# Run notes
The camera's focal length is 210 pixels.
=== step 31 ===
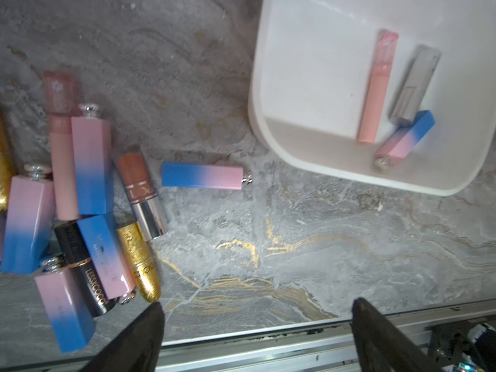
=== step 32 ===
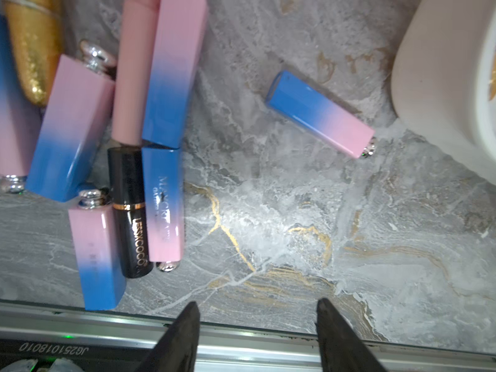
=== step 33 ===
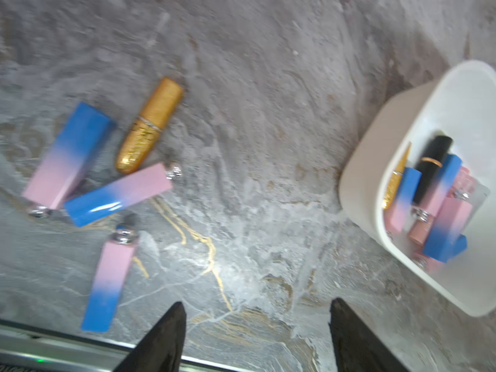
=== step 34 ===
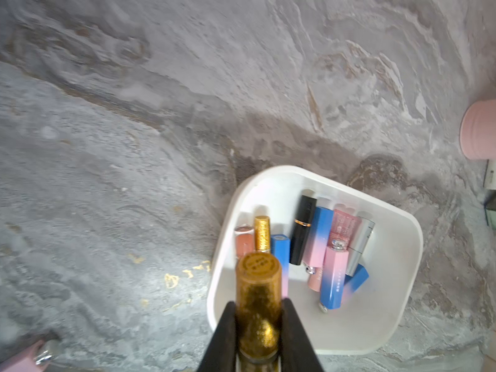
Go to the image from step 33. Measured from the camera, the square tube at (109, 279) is 0.161 m away.
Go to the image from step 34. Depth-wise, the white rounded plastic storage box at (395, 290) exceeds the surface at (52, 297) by 0.056 m.
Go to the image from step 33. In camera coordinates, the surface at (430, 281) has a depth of 0.183 m.
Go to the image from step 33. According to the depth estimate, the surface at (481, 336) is 0.338 m from the camera.
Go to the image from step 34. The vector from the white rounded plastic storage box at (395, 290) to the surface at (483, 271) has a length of 0.323 m.
